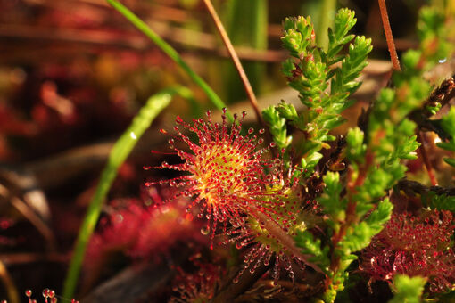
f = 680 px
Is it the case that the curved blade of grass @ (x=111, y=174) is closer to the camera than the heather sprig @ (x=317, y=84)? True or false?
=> false
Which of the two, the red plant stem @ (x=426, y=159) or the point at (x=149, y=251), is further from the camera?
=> the point at (x=149, y=251)
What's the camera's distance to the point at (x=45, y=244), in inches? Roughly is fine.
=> 6 in
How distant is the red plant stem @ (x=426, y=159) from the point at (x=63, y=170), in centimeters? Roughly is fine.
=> 9 cm
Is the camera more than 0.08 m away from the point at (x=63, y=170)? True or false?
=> true
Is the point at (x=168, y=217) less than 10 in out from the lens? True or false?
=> true
